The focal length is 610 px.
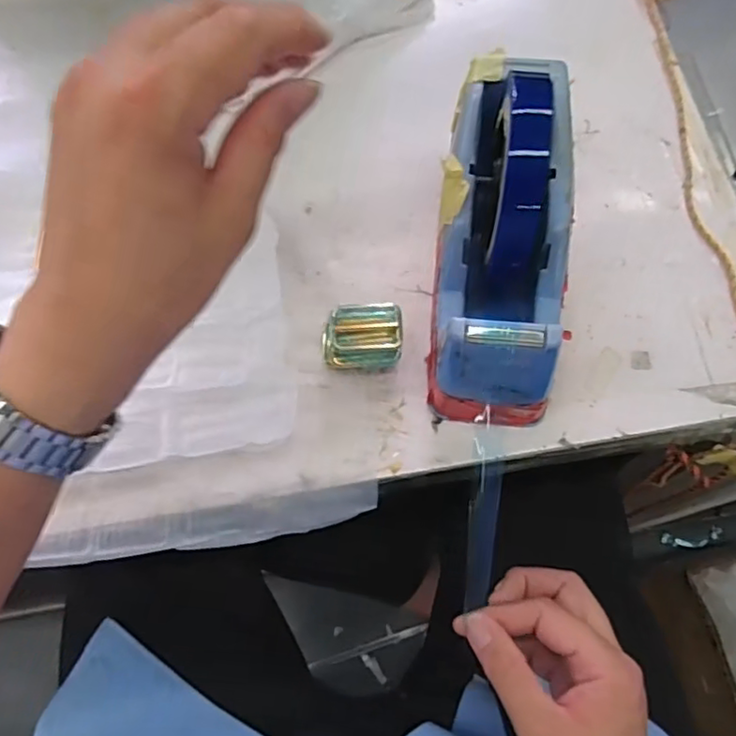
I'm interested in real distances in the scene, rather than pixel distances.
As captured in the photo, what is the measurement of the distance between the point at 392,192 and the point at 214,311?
15.6 cm

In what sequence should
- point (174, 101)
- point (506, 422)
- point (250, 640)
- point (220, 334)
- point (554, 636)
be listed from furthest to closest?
1. point (250, 640)
2. point (220, 334)
3. point (506, 422)
4. point (554, 636)
5. point (174, 101)

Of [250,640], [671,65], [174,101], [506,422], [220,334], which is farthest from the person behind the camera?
[250,640]

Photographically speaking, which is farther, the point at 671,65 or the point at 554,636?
the point at 671,65

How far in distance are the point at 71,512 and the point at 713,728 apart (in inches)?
29.06

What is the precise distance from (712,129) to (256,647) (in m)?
0.562

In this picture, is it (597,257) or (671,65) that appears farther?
(671,65)

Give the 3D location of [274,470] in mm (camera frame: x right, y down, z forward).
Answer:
(-57, 63, 372)

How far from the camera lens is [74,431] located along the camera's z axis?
25.4 cm

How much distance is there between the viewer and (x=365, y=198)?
0.451 meters

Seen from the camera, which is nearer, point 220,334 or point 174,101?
point 174,101

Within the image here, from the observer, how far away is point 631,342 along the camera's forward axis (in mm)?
393

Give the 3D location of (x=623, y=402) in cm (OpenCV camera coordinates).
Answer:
(16.0, 2.2, 37.7)

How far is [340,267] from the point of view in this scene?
42.7 centimetres

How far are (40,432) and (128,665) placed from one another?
0.286 meters

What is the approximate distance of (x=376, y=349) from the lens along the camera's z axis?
14.97 inches

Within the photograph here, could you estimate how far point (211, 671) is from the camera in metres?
0.544

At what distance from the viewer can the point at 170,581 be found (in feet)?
1.792

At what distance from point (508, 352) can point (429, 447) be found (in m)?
0.096

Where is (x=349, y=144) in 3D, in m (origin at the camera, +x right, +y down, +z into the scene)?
(-0.014, -0.165, 0.465)

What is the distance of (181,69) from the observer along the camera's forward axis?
0.213m

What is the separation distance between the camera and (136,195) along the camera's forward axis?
0.216 metres

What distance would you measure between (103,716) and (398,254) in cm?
39.2
